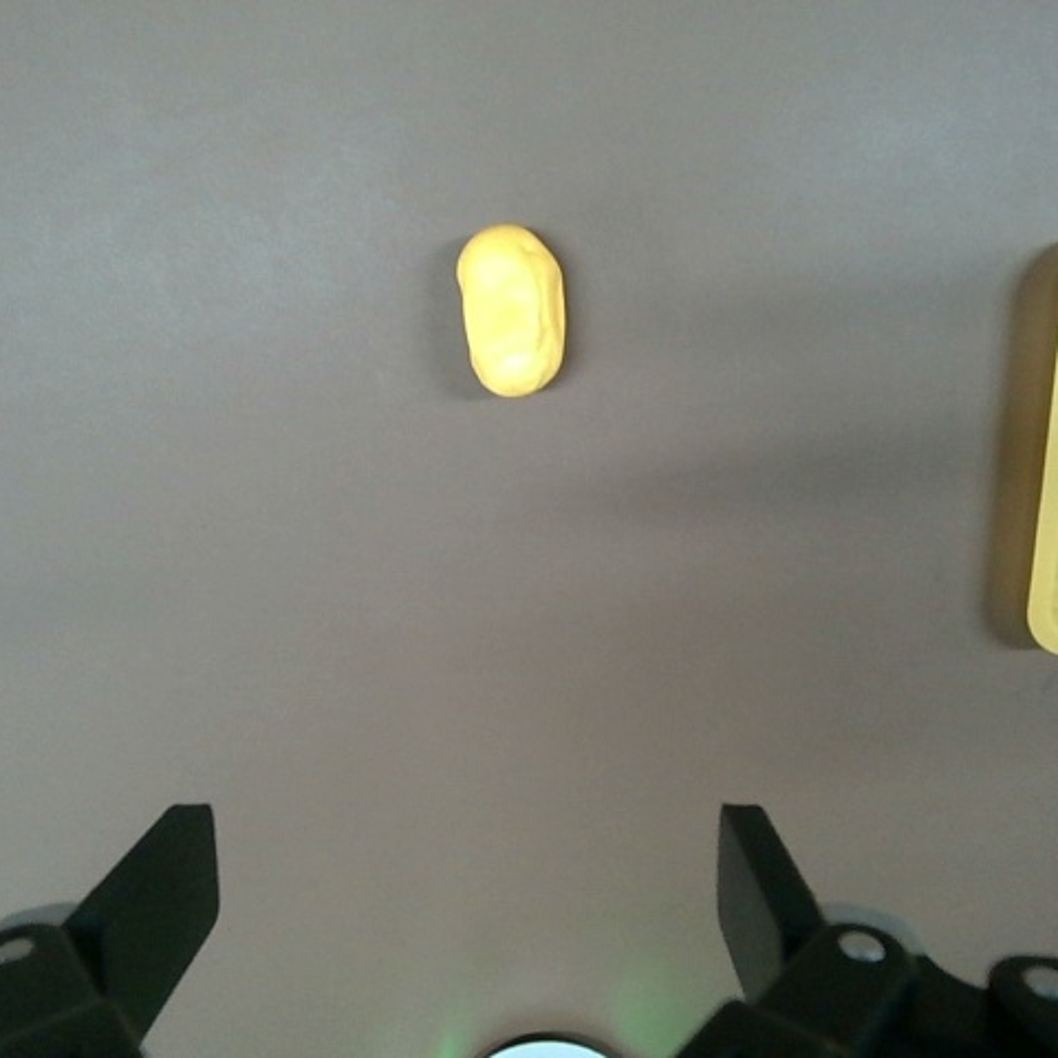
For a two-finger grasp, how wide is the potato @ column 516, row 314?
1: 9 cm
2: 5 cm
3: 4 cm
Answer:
2
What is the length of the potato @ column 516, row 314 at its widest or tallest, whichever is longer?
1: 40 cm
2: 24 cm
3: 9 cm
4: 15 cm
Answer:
3
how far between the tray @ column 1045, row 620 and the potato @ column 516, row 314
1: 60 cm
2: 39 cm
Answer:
2
